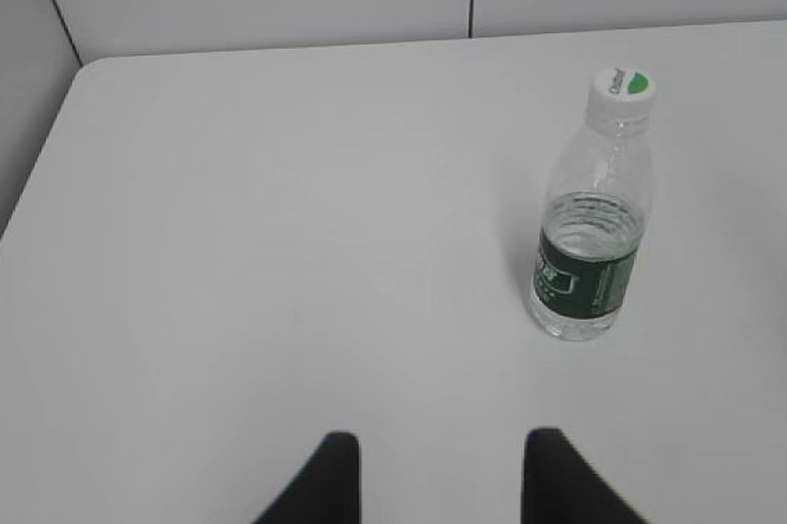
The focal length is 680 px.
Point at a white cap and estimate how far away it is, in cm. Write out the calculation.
Pixel: (623, 93)
Edge pixels: (589, 88), (655, 99)
Span in the image = sqrt((655 - 589)^2 + (99 - 88)^2) = 67 px
Real span ≈ 3.1 cm
Distance = focal length * real span / span in the image = 680 * 3.1 / 67 = 31.5 cm
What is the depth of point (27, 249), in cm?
50.9
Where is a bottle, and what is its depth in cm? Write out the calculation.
Pixel: (601, 181)
Edge pixels: (546, 192), (645, 215)
Span in the image = sqrt((645 - 546)^2 + (215 - 192)^2) = 102 px
Real span ≈ 5.6 cm
Distance = focal length * real span / span in the image = 680 * 5.6 / 102 = 37.3 cm
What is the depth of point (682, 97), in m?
0.630
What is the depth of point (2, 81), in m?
0.572
